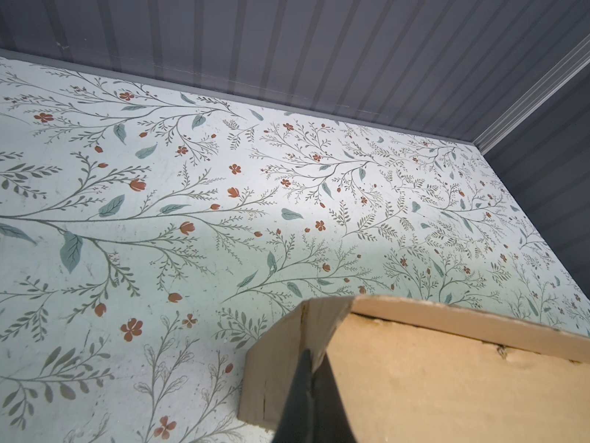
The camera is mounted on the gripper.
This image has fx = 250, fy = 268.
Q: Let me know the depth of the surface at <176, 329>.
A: The depth is 9.4 inches.
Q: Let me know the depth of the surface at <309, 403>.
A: The depth is 2.7 inches.
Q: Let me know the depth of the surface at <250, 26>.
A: The depth is 15.4 inches.
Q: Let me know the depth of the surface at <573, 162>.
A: The depth is 22.2 inches.
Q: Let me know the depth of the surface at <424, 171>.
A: The depth is 20.8 inches.
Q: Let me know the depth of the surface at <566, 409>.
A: The depth is 5.3 inches.
